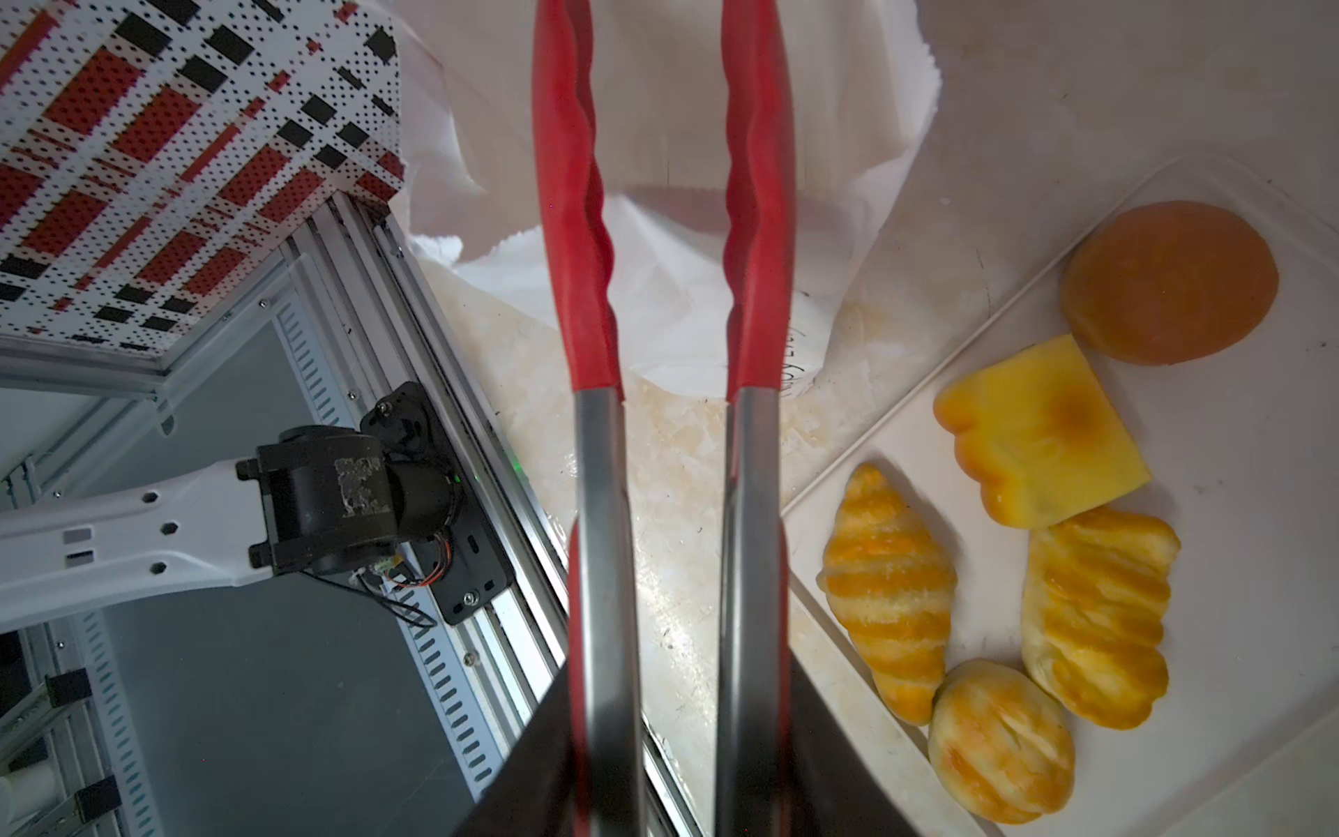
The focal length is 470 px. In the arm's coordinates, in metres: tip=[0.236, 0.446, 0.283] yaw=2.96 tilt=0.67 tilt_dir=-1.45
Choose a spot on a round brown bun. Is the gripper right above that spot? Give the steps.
Round brown bun: at (1169, 286)
Where the gripper would land: (676, 679)
Error right in the picture ≈ 0.238 m
Error up in the picture ≈ 0.147 m
Picture right, in the arm's axes = (cos(yaw), sin(yaw)) = (cos(2.96), sin(2.96)) = (-0.984, 0.181)
Picture up, in the arm's axes = (-sin(yaw), cos(yaw)) = (-0.181, -0.984)
Move = error right × picture right + error up × picture up = 0.238 × (-0.984, 0.181) + 0.147 × (-0.181, -0.984) = (-0.261, -0.102) m
Goal = tip + move = (0.236, 0.446) + (-0.261, -0.102) = (-0.025, 0.344) m
Distance to move = √((-0.261)² + (-0.102)²) = 0.280 m
Lined up (within 0.02 m)? 0.280 ≥ 0.02, so no
